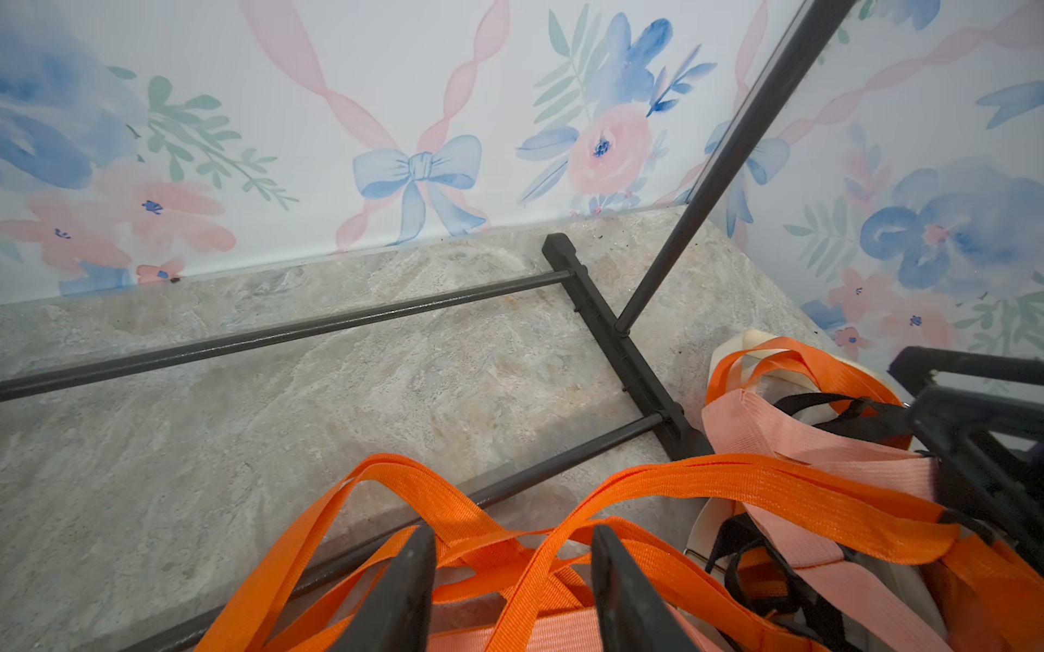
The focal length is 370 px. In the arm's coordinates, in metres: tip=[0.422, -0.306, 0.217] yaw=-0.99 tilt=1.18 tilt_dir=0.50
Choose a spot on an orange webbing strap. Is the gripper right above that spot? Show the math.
Orange webbing strap: at (835, 376)
Going straight down, the gripper lands at: (458, 612)
Offset right in the image ≈ 0.366 m
Offset up in the image ≈ 0.188 m
Image right, in the arm's axes = (cos(yaw), sin(yaw)) = (cos(-0.99), sin(-0.99)) = (0.549, -0.836)
Image up, in the arm's axes = (-sin(yaw), cos(yaw)) = (0.836, 0.549)
Move = offset right * image right + offset up * image up = 0.366 * (0.549, -0.836) + 0.188 * (0.836, 0.549) = (0.358, -0.203) m
Target = tip + move = (0.422, -0.306) + (0.358, -0.203) = (0.780, -0.509) m
Length of the move = sqrt(0.358^2 + (-0.203)^2) = 0.412 m
Lined up (within 0.02 m)? 0.412 >= 0.02, so no
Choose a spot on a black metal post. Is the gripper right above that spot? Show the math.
Black metal post: at (766, 91)
Going straight down, the gripper lands at: (458, 612)
Offset right in the image ≈ 0.150 m
Offset up in the image ≈ 0.230 m
Image right, in the arm's axes = (cos(yaw), sin(yaw)) = (cos(-0.99), sin(-0.99)) = (0.549, -0.836)
Image up, in the arm's axes = (-sin(yaw), cos(yaw)) = (0.836, 0.549)
Move = offset right * image right + offset up * image up = 0.150 * (0.549, -0.836) + 0.230 * (0.836, 0.549) = (0.275, 0.001) m
Target = tip + move = (0.422, -0.306) + (0.275, 0.001) = (0.697, -0.305) m
Length of the move = sqrt(0.275^2 + 0.001^2) = 0.275 m
Lined up (within 0.02 m)? 0.275 >= 0.02, so no
